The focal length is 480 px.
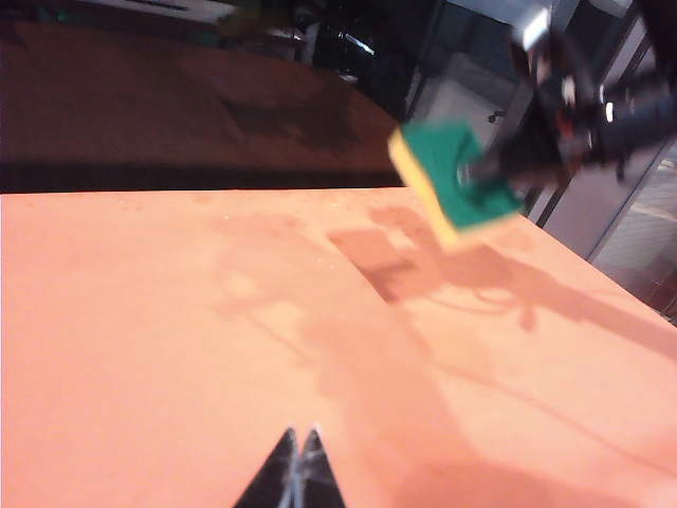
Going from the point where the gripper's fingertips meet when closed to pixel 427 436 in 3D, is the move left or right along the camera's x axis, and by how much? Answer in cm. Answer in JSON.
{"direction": "right", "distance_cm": 6.3}

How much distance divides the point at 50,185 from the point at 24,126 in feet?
0.384

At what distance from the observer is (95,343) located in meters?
0.311

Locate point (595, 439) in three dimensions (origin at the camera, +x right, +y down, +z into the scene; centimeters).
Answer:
(18.8, 14.0, 36.7)

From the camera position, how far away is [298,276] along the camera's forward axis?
42.8 cm

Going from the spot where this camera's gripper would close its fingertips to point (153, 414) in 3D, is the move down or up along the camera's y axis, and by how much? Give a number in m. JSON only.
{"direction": "down", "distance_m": 0.055}

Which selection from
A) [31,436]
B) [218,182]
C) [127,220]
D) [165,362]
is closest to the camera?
[31,436]

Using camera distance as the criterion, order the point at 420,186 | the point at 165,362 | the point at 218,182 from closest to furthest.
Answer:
1. the point at 165,362
2. the point at 420,186
3. the point at 218,182

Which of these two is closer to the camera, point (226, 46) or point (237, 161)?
point (237, 161)

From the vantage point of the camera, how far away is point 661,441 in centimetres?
38.6

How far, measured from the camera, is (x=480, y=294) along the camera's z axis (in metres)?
0.490

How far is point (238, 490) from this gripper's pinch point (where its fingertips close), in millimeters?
194

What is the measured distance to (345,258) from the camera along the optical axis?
0.474 metres

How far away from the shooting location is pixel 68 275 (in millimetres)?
352

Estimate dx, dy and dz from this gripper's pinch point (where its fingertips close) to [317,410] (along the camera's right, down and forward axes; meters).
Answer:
(-0.010, 0.064, 0.222)

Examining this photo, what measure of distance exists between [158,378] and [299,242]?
0.677 feet

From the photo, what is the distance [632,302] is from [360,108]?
562 millimetres

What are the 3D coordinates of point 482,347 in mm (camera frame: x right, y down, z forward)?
(118, 81, 420)

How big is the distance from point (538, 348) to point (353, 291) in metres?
0.178

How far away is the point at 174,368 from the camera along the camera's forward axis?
31.2cm

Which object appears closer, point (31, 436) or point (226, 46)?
point (31, 436)

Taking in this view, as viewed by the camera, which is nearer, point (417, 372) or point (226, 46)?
point (417, 372)

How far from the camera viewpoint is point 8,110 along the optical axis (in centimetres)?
52.5

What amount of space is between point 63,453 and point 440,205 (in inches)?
10.98

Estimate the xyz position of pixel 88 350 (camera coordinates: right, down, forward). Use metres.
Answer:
(-0.164, 0.060, 0.305)

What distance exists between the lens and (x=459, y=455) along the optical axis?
320 millimetres

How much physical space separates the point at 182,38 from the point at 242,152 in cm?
49.9
